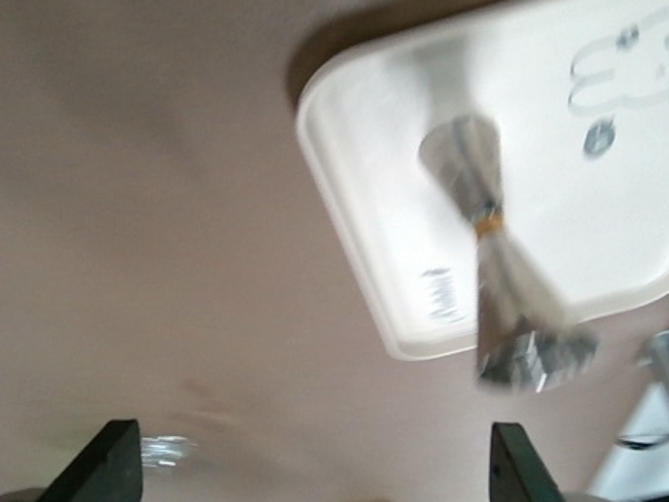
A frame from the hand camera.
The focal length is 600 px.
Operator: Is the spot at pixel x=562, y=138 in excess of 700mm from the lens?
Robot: No.
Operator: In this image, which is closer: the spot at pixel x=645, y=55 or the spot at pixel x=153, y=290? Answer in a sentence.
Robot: In this photo, of the spot at pixel x=645, y=55 and the spot at pixel x=153, y=290, the one closer to the camera is the spot at pixel x=645, y=55.
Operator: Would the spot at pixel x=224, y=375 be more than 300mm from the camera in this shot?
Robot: Yes.
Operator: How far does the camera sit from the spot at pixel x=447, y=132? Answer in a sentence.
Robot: The camera is separated from the spot at pixel x=447, y=132 by 273mm.
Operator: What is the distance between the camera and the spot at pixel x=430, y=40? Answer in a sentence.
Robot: The spot at pixel x=430, y=40 has a depth from the camera of 229mm.
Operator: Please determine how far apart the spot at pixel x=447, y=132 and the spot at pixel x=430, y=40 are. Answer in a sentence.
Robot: The estimated distance from the spot at pixel x=430, y=40 to the spot at pixel x=447, y=132 is 54mm.
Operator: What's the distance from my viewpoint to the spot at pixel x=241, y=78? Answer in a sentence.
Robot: The spot at pixel x=241, y=78 lies at roughly 237mm from the camera.
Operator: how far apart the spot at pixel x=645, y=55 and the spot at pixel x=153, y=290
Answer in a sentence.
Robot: A straight line from the spot at pixel x=645, y=55 to the spot at pixel x=153, y=290 would be 287mm long.
